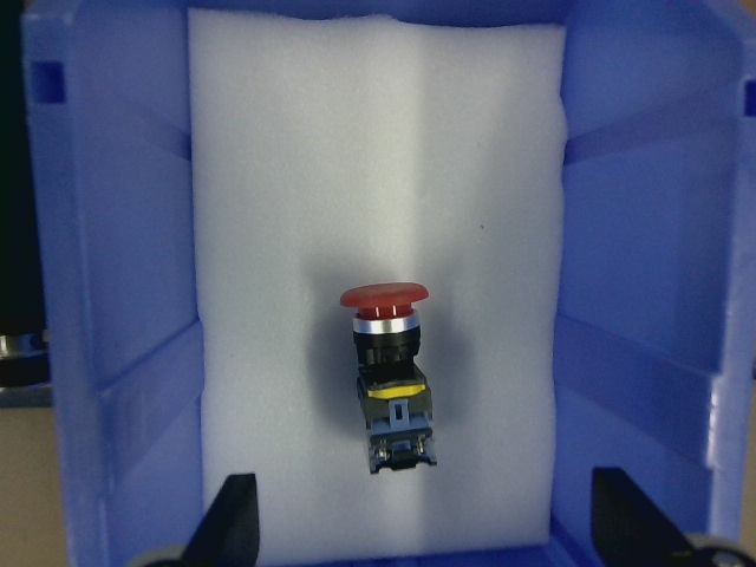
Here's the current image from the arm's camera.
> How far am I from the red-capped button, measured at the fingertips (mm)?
91
